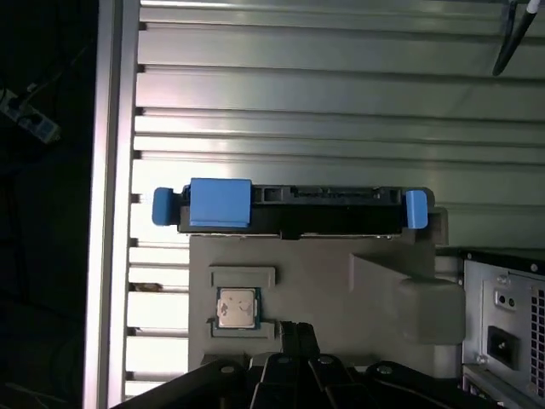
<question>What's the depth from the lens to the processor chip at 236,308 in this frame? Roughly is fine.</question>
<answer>Approx. 286 millimeters.</answer>
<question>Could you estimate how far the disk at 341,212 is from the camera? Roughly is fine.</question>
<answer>Approx. 151 millimeters.</answer>
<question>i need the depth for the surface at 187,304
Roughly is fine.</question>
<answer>Approx. 302 millimeters.</answer>
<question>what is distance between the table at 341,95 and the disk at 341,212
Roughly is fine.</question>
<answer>Approx. 194 millimeters.</answer>
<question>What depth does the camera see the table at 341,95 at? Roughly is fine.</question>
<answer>Approx. 309 millimeters.</answer>
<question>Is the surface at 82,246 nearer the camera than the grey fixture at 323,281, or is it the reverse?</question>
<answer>The grey fixture at 323,281.</answer>
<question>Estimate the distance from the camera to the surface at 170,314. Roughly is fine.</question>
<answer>Approx. 302 millimeters.</answer>
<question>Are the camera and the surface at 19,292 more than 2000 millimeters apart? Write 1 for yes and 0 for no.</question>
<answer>0</answer>
